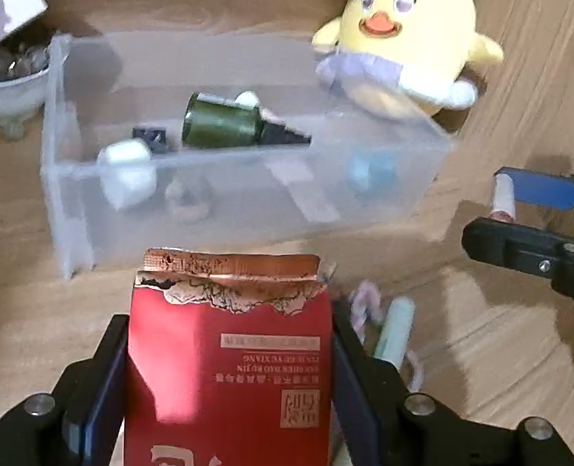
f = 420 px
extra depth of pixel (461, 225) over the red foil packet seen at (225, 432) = 24.6cm
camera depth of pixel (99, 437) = 7.2cm
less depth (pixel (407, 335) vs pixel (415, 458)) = pixel (415, 458)
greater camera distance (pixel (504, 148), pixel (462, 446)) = pixel (504, 148)
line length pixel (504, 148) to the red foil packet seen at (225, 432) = 43.6cm
